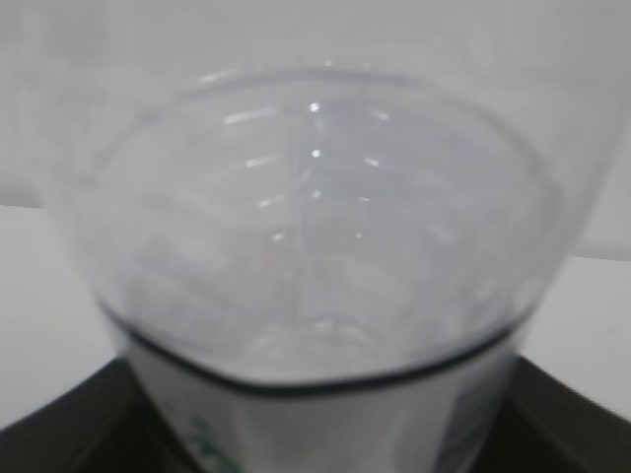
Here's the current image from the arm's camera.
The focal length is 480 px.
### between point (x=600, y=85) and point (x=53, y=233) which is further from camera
point (x=53, y=233)

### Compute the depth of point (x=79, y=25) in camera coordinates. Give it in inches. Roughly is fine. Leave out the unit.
13

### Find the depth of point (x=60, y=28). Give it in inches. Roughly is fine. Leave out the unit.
13

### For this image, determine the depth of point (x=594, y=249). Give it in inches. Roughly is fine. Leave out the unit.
16

